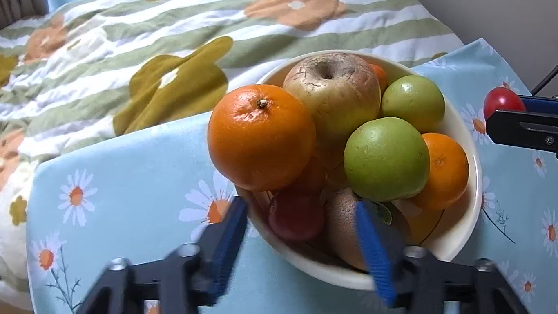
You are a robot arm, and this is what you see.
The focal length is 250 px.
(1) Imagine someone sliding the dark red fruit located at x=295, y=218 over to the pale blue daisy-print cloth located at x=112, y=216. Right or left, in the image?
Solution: Left
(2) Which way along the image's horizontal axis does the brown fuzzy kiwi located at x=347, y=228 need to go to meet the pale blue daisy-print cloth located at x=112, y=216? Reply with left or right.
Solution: Left
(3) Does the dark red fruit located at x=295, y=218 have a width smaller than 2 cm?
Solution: No
